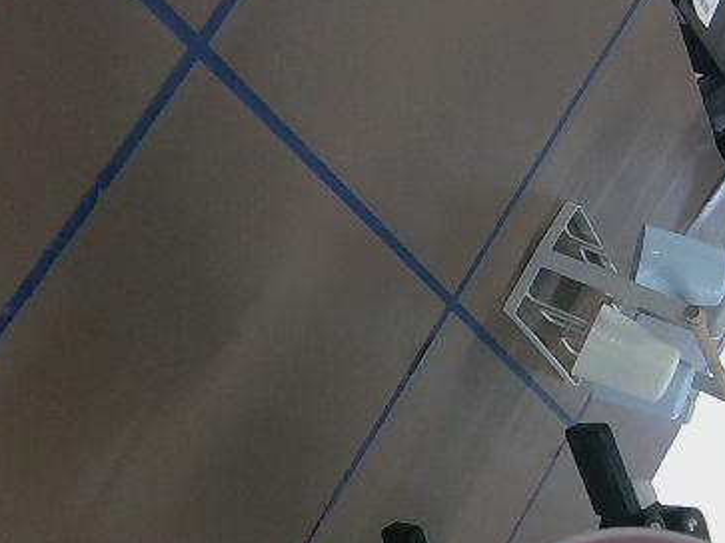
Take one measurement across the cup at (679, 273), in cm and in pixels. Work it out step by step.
Real span ≈ 5.6 cm
Edges: (673, 294), (691, 239)
Span in the image = √((691 − 673)² + (294 − 239)²) = 58 px
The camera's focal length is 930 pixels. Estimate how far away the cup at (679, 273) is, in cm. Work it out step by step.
Distance from the camera = focal length × real span ÷ span in the image = 930 × 5.6 ÷ 58 = 89.8 cm
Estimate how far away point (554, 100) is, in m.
0.863
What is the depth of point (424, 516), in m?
0.958
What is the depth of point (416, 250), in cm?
78.3
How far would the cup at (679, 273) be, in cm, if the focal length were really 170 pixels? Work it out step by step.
Distance from the camera = focal length × real span ÷ span in the image = 170 × 5.6 ÷ 58 = 16.4 cm
